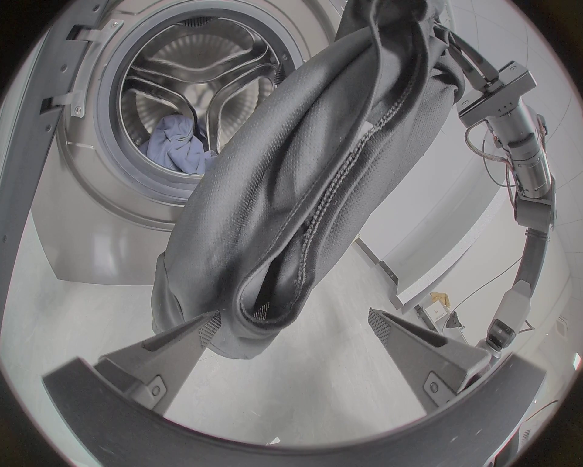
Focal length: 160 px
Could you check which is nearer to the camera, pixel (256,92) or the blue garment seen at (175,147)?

The blue garment seen at (175,147).

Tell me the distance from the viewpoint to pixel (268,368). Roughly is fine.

Approx. 38 centimetres.

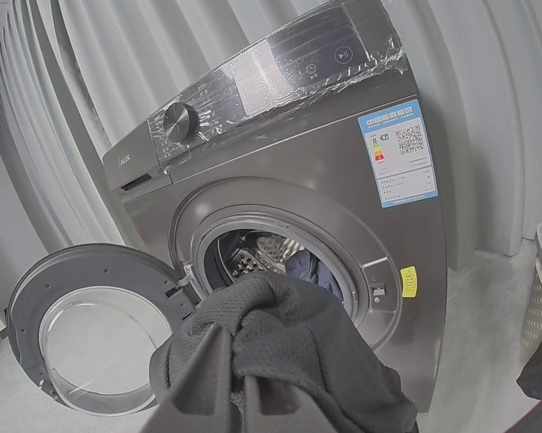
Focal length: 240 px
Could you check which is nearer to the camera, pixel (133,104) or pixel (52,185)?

Pixel (133,104).

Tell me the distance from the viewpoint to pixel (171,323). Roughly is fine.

Approx. 48 centimetres.

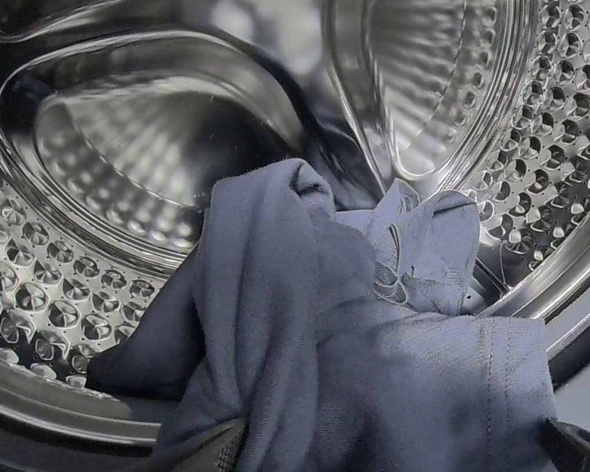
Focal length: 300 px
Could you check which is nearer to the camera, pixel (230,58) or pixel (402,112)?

Pixel (230,58).

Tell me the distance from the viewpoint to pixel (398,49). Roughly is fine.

Approx. 23 centimetres.

